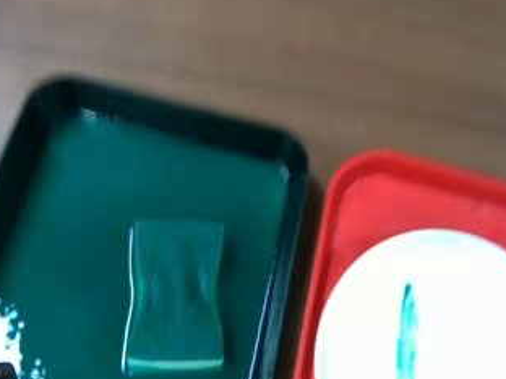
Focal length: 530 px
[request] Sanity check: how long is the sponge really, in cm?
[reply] 9.0 cm
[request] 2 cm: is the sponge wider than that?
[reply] Yes
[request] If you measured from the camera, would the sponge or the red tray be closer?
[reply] The sponge
